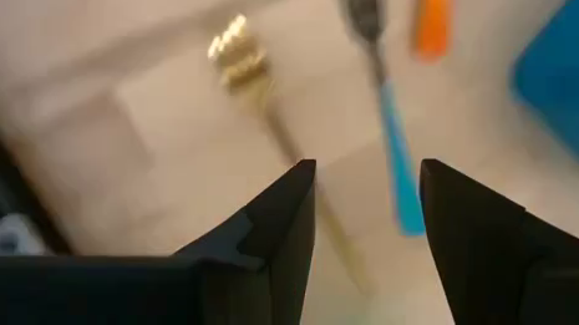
1. Which side of the blue-handled fork at column 379, row 90 would I tap, left or right as seen in the image, to move it farther from the gold fork at column 254, row 90?
Options: right | left
left
2. If you extend the line from the gold fork at column 254, row 90 through the blue-handled fork at column 379, row 90 beyond the blue-handled fork at column 379, row 90, does it keep heading right or left horizontally?
Options: right | left
right
